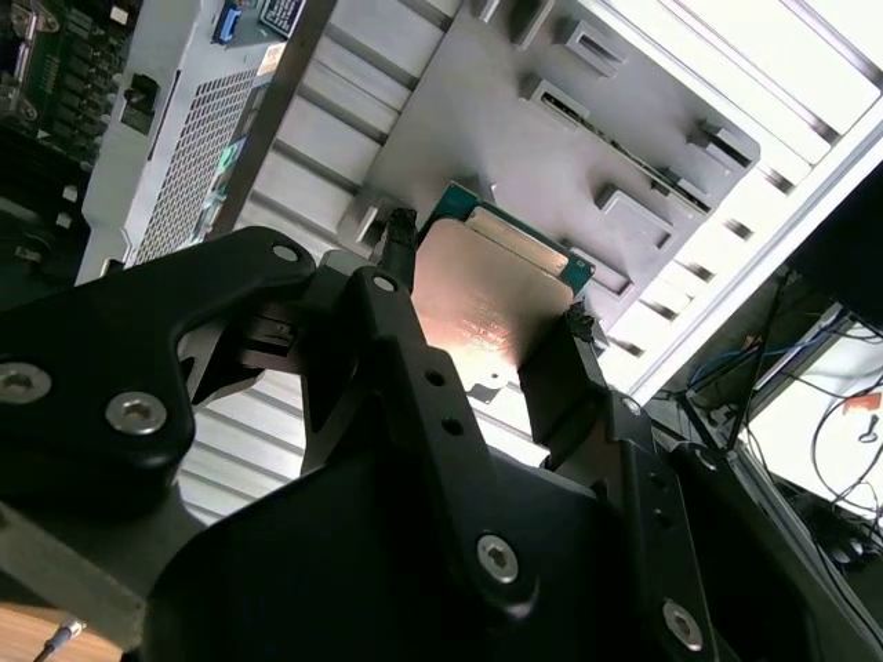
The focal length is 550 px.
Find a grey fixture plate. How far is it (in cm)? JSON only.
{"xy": [476, 120], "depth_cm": 35.1}
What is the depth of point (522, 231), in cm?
13.6
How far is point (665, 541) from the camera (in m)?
0.080
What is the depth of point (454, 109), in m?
0.347
